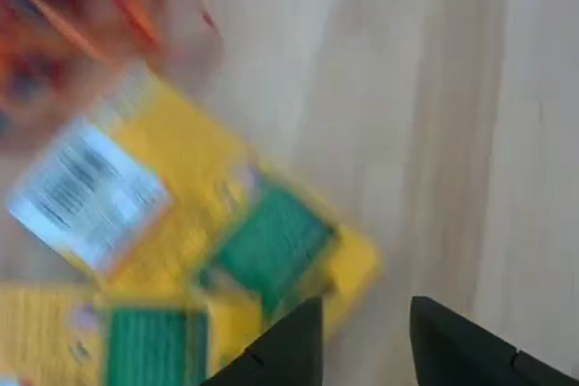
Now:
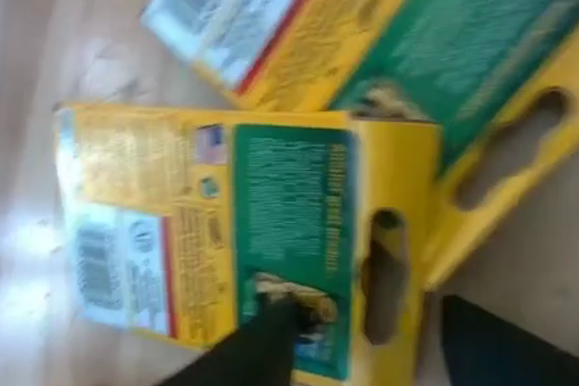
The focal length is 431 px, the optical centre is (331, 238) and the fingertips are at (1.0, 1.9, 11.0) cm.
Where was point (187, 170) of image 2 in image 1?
[59, 337]
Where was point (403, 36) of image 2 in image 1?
[233, 244]
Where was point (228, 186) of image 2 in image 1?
[100, 347]
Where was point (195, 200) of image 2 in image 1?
[65, 360]
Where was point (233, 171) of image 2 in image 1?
[106, 337]
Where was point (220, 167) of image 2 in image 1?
[93, 335]
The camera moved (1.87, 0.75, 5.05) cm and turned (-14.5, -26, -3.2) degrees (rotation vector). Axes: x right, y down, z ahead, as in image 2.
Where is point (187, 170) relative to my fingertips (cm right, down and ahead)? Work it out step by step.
Match in image 1: (59, 337)
Lens distortion: small
Corrected for the turn = (59, 337) rotated by (14.5, 26, 3.2) degrees = (286, 211)
Parallax in x = 286 - 187 = 99 px
Pixels from centre = 286 - 331 = -45 px
Depth = (focal length · move right - pixels from centre · move ahead) / parallax = (431 · 1.87 - (-45) · 5.05) / 99 = (805.97 - (-227.25)) / 99 = 1033.22 / 99 = 10.4 cm
Right of the camera = (x - centre x) · depth / focal length = (187 - 331) · 10.4 / 431 = -3.5 cm
Down from the camera = (y - centre y) · depth / focal length = (170 - 238) · 10.4 / 431 = -1.6 cm
Offset = (right, down, depth) - fingertips = (-3.5, -1.6, 10.4) - (1.0, 1.9, 11.0) = (-4.5, -3.5, -0.6) cm
Between the fingers? no
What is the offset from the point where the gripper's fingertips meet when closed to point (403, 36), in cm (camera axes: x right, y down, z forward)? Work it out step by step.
Match in image 1: (233, 244)
Lens distortion: small
Corrected for the turn = (233, 244) rotated by (14.5, 26, 3.2) degrees = (436, 131)
Parallax in y = 131 - 36 = 95 px
Pixels from centre = 131 - 238 = -107 px
Depth = (focal length · move down - pixels from centre · move ahead) / parallax = (431 · 0.75 - (-107) · 5.05) / 95 = (323.25 - (-540.35)) / 95 = 863.6 / 95 = 9.1 cm
Right of the camera = (x - centre x) · depth / focal length = (403 - 331) · 9.1 / 431 = 1.5 cm
Down from the camera = (y - centre y) · depth / focal length = (36 - 238) · 9.1 / 431 = -4.3 cm
Offset = (right, down, depth) - fingertips = (1.5, -4.3, 9.1) - (1.0, 1.9, 11.0) = (0.5, -6.2, -1.9) cm
Between the fingers? no
